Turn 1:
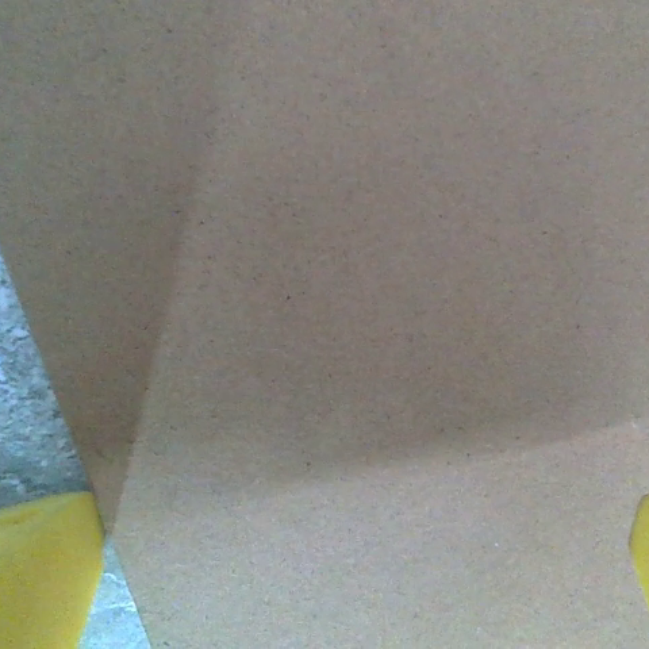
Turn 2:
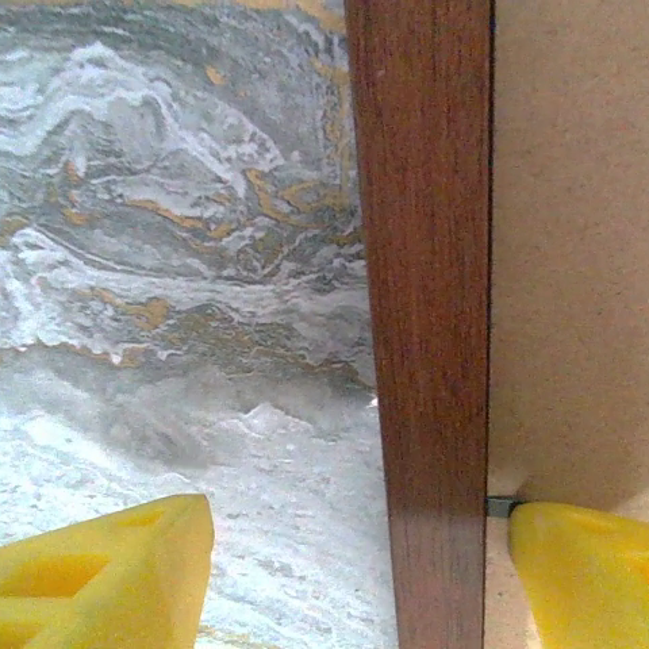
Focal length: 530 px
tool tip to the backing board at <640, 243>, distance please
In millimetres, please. about 63 millimetres
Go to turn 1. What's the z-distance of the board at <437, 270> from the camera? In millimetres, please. about 94 millimetres
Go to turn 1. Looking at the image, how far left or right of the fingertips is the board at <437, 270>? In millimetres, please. 12 millimetres to the right
